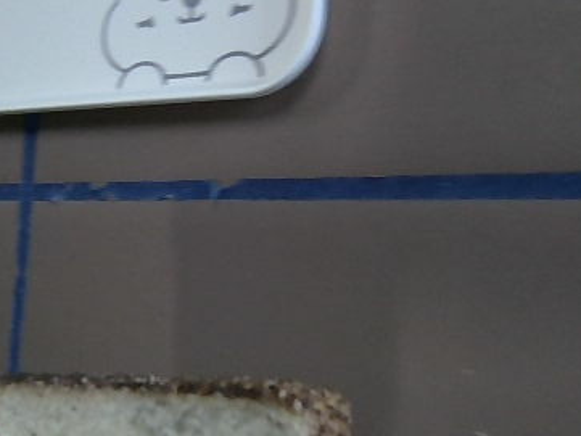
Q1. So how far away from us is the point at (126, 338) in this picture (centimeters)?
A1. 36.3 cm.

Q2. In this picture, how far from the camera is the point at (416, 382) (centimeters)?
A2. 29.7 cm.

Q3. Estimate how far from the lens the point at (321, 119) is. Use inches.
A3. 13.1 in.

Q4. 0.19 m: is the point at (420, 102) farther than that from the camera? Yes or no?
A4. Yes.

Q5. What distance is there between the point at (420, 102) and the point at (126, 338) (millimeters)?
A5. 179 mm.

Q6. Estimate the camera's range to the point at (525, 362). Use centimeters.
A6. 28.0 cm.

